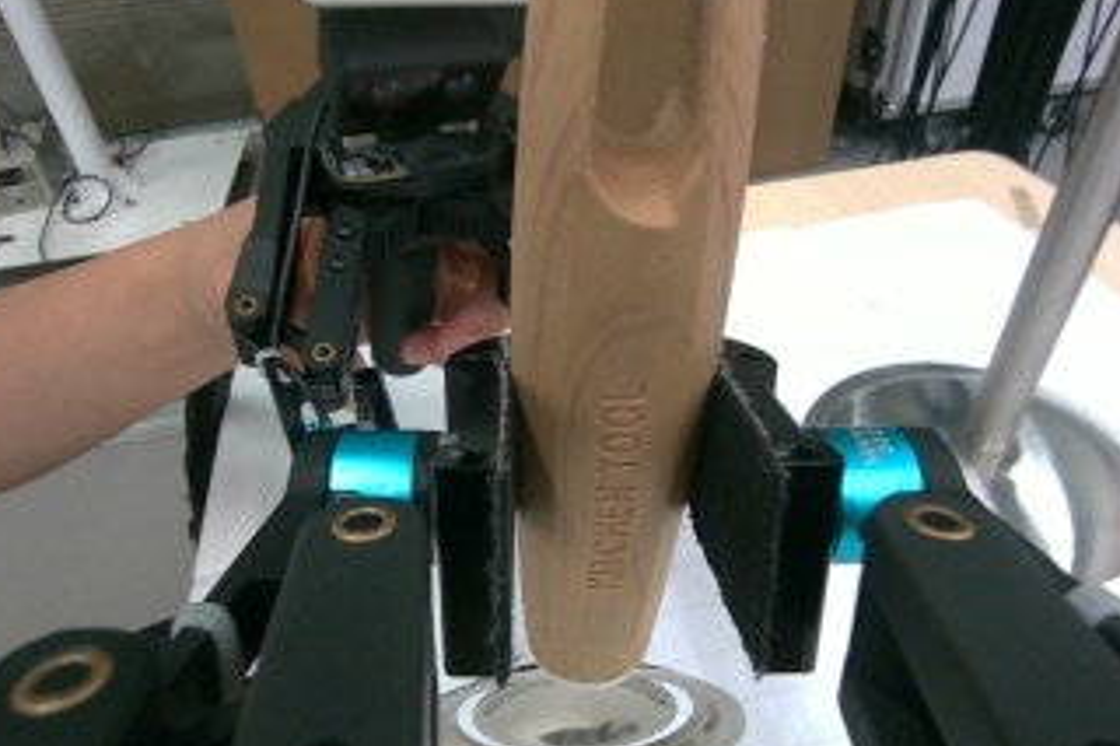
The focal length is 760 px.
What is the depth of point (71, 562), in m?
1.204
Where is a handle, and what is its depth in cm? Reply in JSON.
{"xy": [631, 183], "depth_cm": 7.6}
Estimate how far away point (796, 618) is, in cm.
7.9
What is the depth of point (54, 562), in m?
1.207
